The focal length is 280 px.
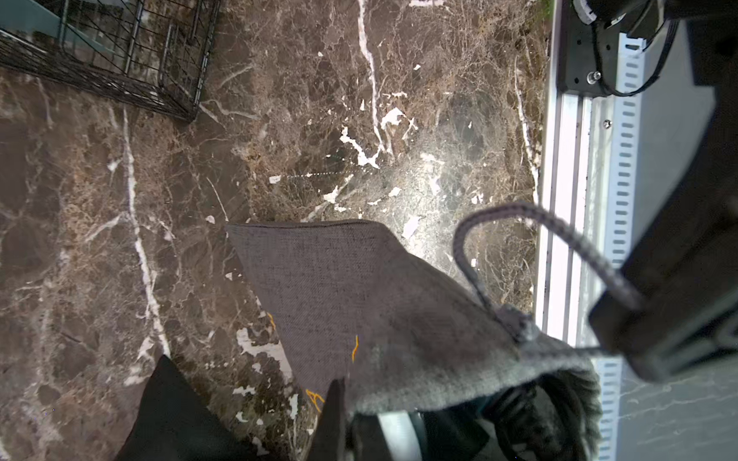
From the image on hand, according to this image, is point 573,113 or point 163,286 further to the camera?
point 573,113

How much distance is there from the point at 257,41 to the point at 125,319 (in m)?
0.265

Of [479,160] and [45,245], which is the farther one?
[479,160]

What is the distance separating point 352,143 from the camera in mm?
284

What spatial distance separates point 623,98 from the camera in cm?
36.5

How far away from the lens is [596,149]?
0.358 meters

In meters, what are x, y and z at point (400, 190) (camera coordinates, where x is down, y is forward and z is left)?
(-0.039, 0.299, -0.031)

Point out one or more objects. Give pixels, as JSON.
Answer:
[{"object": "coiled black cord", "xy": [535, 427]}, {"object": "dark hair dryer", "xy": [452, 440]}]

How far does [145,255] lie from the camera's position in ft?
0.782

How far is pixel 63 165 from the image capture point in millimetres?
220

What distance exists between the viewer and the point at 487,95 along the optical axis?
32.2 cm

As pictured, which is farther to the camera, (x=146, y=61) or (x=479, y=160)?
(x=479, y=160)

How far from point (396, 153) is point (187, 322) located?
25.2 cm

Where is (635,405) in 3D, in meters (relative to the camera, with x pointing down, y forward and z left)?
(0.208, 0.387, -0.336)

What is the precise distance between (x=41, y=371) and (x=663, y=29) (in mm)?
742

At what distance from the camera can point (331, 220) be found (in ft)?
0.903

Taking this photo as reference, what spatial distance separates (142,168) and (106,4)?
128 millimetres

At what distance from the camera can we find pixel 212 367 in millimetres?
256
